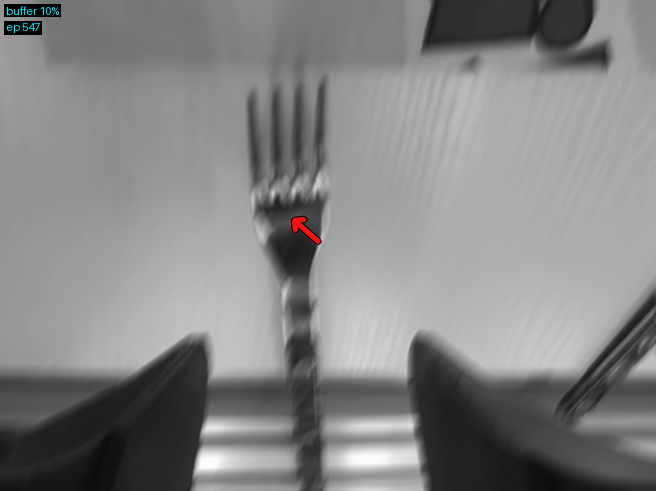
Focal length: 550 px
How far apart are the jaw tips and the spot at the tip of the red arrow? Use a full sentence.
From the fingertips, the distance to the spot at the tip of the red arrow comes to 5.3 centimetres.
